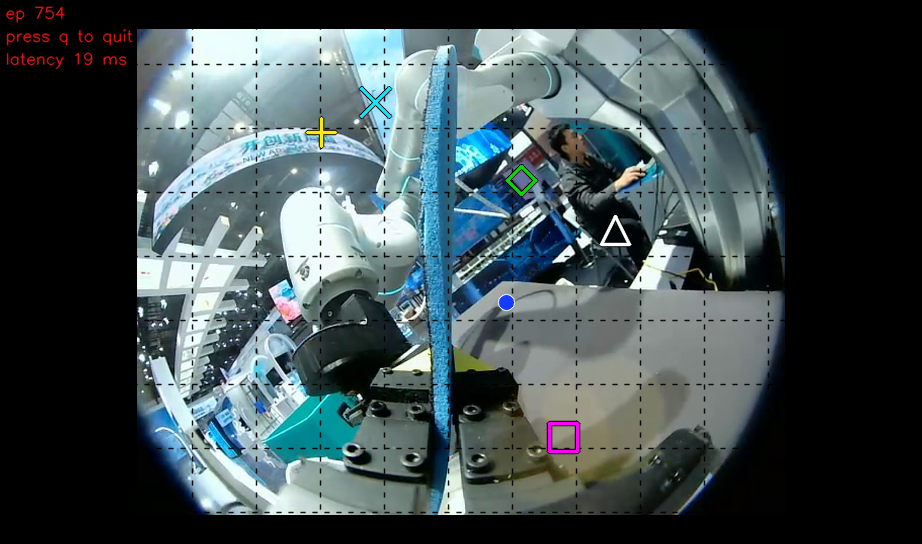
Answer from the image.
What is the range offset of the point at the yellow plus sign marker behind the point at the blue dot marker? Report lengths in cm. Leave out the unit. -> 265.0
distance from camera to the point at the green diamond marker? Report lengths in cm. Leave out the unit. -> 243.0
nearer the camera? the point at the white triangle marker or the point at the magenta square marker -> point at the magenta square marker
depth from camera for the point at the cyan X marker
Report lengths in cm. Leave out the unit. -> 317.2
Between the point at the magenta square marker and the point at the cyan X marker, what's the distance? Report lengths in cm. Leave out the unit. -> 503.6
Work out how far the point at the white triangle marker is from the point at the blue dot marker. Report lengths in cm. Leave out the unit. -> 98.1
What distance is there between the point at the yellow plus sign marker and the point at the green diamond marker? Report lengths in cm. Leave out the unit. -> 430.9
